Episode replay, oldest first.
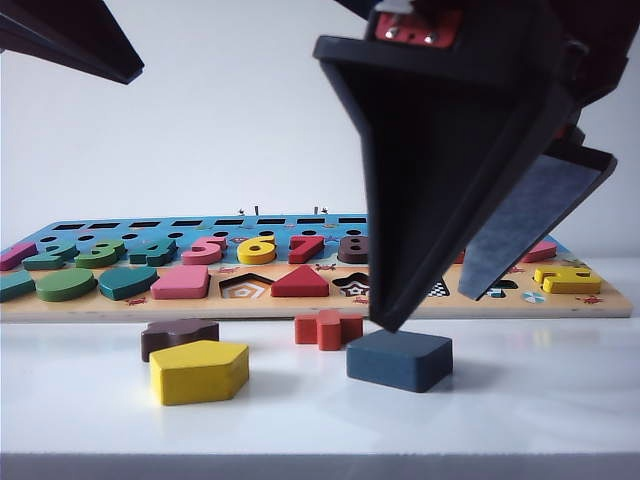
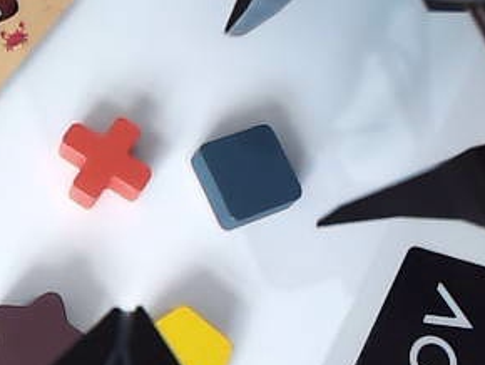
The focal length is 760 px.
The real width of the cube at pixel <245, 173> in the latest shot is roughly 4 cm.
